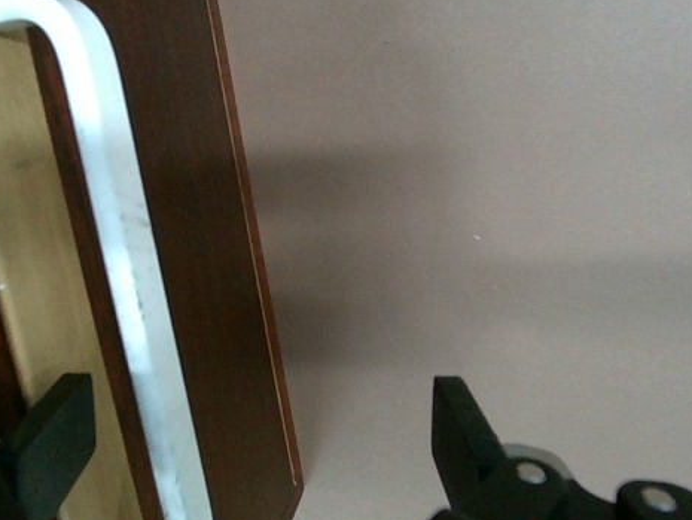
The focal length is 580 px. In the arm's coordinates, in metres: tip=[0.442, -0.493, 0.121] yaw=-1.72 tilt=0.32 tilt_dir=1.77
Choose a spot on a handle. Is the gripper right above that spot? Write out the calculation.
Handle: pixel (81, 42)
Spot straight below the gripper: (357, 265)
Gap right in the picture ≈ -0.030 m
Gap up in the picture ≈ 0.101 m
Picture right, in the arm's axes = (cos(yaw), sin(yaw)) = (cos(-1.72), sin(-1.72)) = (-0.149, -0.989)
Picture up, in the arm's axes = (-sin(yaw), cos(yaw)) = (0.989, -0.149)
Move = gap right * picture right + gap up * picture up = -0.030 * (-0.149, -0.989) + 0.101 * (0.989, -0.149) = (0.104, 0.015) m
Goal = tip + move = (0.442, -0.493) + (0.104, 0.015) = (0.546, -0.478) m
Length of the move = sqrt(0.104^2 + 0.015^2) = 0.105 m
Lined up (within 0.02 m)? 0.105 >= 0.02, so no
